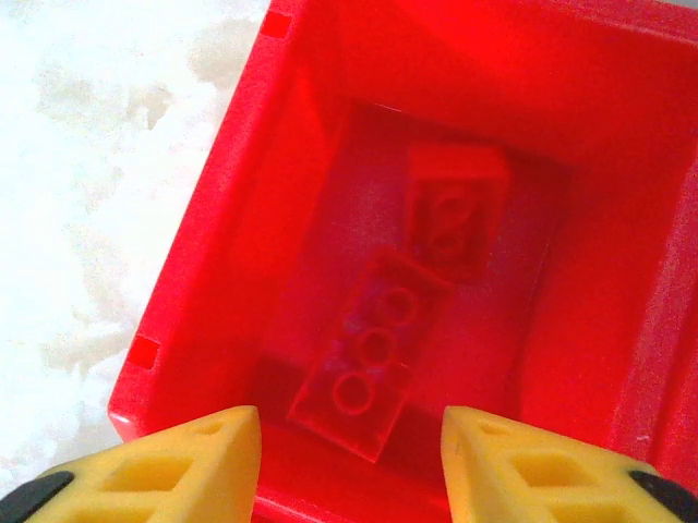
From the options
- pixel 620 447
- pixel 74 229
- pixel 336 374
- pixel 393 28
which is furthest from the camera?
pixel 74 229

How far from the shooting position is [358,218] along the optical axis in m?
0.180

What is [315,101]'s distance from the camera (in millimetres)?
141

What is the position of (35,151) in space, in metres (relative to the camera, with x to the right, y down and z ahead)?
(-0.147, -0.054, 0.199)

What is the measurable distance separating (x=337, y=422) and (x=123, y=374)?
7.7 centimetres

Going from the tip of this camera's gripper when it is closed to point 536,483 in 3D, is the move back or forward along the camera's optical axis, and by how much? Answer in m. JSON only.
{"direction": "back", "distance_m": 0.021}

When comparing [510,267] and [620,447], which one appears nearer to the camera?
[620,447]

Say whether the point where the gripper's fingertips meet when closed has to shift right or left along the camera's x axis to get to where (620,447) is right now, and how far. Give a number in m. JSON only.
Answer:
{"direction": "right", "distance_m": 0.059}

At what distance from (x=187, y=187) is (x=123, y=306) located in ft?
0.194

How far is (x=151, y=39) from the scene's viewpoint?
20.1cm

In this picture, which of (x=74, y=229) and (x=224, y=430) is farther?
(x=74, y=229)

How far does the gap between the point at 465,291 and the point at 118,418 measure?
127mm

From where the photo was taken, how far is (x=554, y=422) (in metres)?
0.117

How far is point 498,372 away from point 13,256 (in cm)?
21.8

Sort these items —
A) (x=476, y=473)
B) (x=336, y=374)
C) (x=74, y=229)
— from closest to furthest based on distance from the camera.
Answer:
(x=476, y=473) < (x=336, y=374) < (x=74, y=229)

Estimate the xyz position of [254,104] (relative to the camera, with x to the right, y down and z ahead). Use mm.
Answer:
(-24, -41, 108)

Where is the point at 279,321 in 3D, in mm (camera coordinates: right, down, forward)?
(-28, 23, 176)

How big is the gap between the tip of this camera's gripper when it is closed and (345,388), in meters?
0.062

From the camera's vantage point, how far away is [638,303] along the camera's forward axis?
0.329ft

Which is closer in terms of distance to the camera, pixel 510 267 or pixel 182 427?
pixel 182 427

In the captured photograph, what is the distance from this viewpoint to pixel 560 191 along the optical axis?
0.172 m

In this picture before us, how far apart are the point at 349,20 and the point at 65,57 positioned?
15.7cm

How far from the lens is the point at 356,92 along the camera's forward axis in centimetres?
17.3

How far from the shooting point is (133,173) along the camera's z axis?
19.4 centimetres

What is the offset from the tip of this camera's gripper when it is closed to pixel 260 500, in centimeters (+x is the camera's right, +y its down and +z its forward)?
(-2.7, 3.5, 3.5)

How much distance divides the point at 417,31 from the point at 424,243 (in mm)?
71

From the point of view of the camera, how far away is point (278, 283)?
0.169 metres
